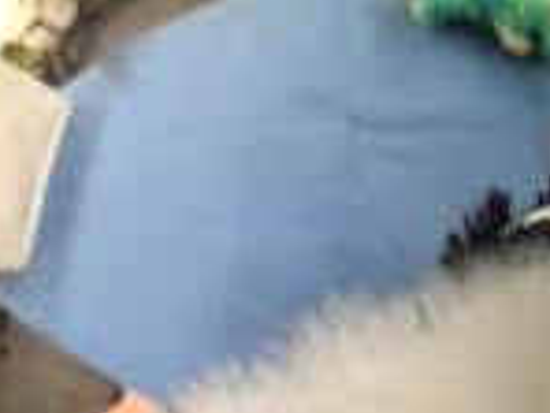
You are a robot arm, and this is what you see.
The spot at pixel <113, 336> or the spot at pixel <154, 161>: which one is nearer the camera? Going with the spot at pixel <113, 336>.
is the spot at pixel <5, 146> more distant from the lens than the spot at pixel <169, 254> Yes
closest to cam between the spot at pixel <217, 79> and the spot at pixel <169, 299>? I'd say the spot at pixel <169, 299>.
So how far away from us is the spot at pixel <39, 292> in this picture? Close to 0.248 m.
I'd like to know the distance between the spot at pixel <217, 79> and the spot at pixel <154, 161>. The distance is about 0.102 m.
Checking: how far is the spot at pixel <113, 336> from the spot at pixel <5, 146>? 0.316 m or so.
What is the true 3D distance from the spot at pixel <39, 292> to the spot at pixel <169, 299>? Just about 0.197 m.
